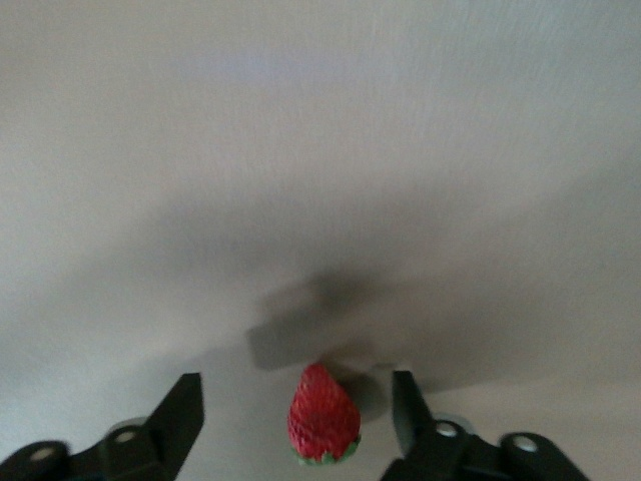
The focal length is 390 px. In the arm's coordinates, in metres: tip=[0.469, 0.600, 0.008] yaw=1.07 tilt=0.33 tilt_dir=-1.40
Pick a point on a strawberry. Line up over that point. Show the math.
Strawberry: at (324, 415)
Where the gripper would land: (297, 383)
Error right in the picture ≈ 0.017 m
Error up in the picture ≈ 0.005 m, after correcting for the viewing angle (in raw pixels, the point is below the landing spot)
Picture right, in the arm's axes = (cos(yaw), sin(yaw)) = (cos(1.07), sin(1.07)) = (0.480, 0.877)
Picture up, in the arm's axes = (-sin(yaw), cos(yaw)) = (-0.877, 0.480)
Move = error right × picture right + error up × picture up = 0.017 × (0.480, 0.877) + 0.005 × (-0.877, 0.480) = (0.004, 0.017) m
Target = tip + move = (0.469, 0.600) + (0.004, 0.017) = (0.473, 0.617) m
Length of the move = √(0.004² + 0.017²) = 0.017 m
Lined up before moving (within 0.02 m)? 0.017 < 0.02, so yes
